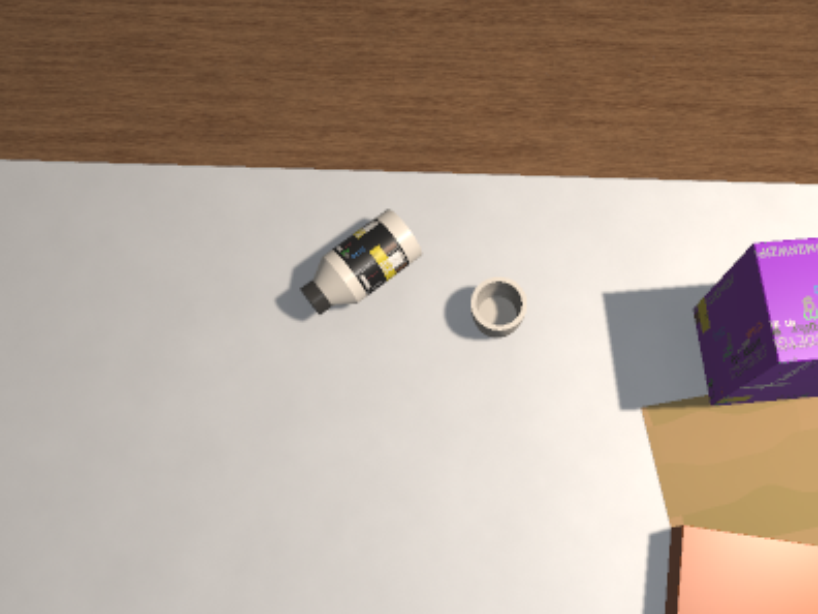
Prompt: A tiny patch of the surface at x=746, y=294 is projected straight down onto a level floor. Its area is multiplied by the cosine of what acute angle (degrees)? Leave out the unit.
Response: 90

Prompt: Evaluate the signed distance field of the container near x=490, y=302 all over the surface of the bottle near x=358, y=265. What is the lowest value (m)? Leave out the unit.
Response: 0.06

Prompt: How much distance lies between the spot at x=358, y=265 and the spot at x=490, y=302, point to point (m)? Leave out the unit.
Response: 0.13

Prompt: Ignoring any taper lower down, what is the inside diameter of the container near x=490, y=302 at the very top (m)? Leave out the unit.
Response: 0.04

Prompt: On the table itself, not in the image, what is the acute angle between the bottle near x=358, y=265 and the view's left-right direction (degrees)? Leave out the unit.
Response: 38

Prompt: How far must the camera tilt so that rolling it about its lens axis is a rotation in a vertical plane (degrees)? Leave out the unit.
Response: 72

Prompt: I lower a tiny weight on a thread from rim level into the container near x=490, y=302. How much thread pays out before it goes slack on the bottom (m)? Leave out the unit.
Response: 0.03

